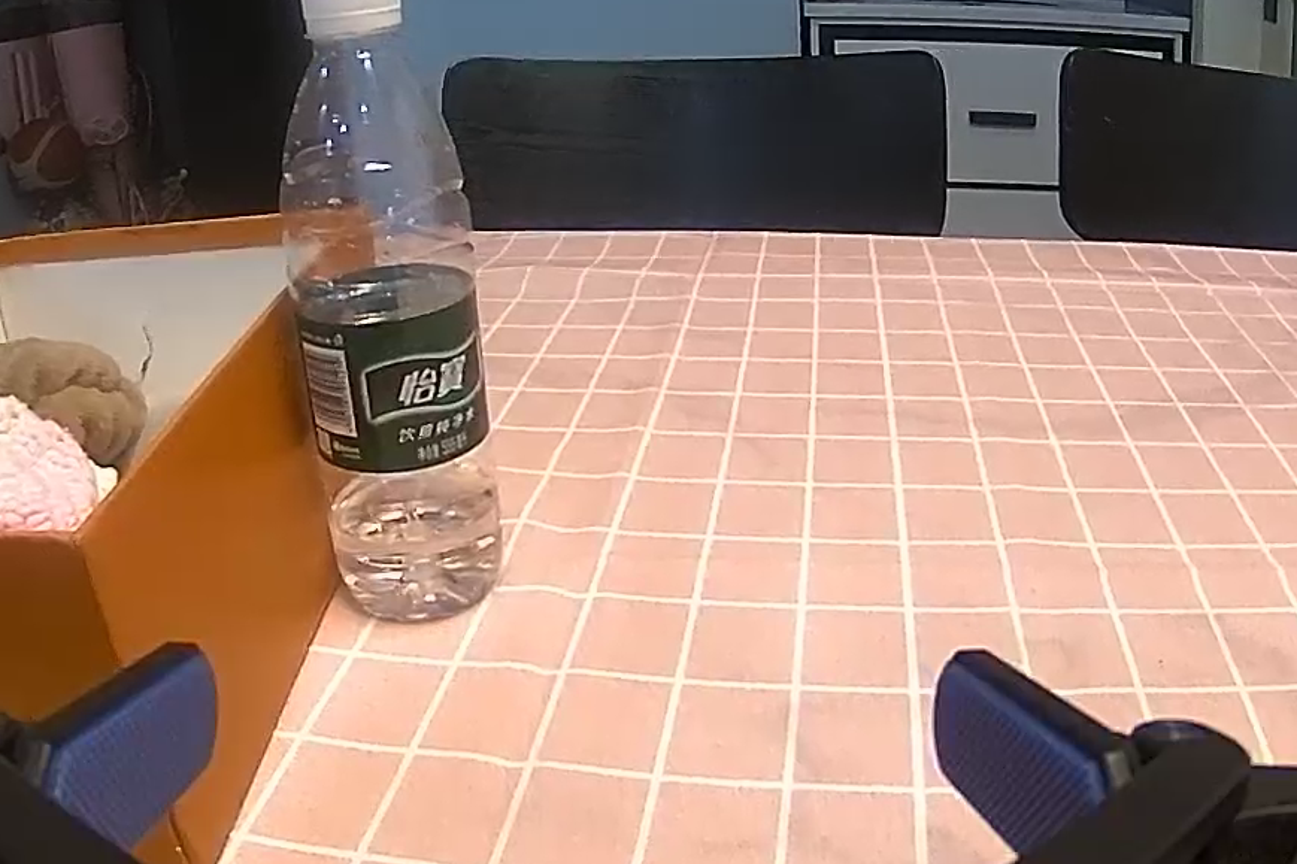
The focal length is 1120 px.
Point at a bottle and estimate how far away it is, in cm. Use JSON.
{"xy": [376, 229], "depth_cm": 34.3}
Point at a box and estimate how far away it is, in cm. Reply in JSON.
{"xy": [211, 545], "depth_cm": 30.2}
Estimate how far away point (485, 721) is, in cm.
34.5
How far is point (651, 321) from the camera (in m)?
0.666
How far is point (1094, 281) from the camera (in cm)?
68.1
